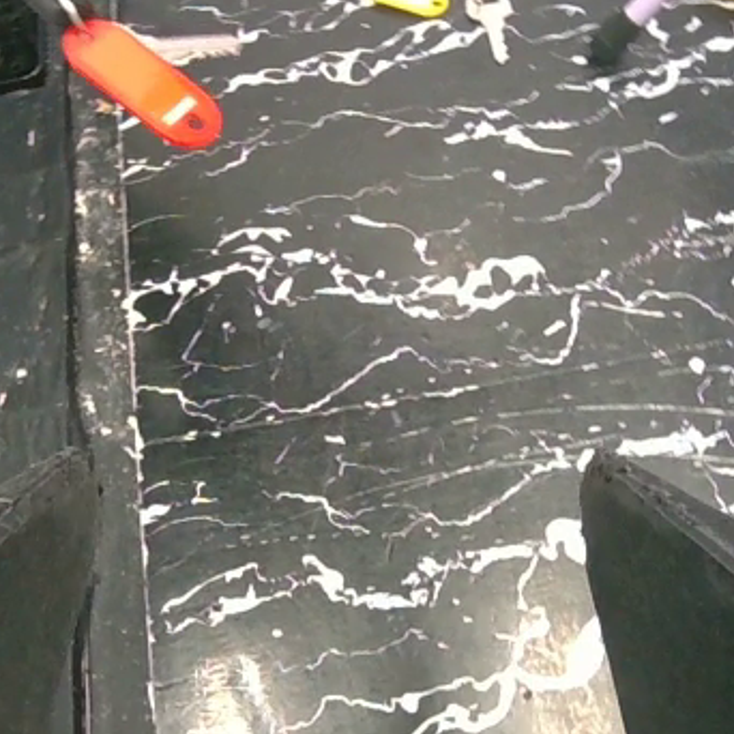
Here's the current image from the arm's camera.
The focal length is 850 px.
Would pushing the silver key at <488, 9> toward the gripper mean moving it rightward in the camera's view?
no
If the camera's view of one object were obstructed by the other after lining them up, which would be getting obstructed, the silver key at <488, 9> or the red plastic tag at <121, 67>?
the silver key
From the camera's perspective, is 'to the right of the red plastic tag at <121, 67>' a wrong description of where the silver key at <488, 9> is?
no
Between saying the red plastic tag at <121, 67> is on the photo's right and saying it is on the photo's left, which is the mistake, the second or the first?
the first
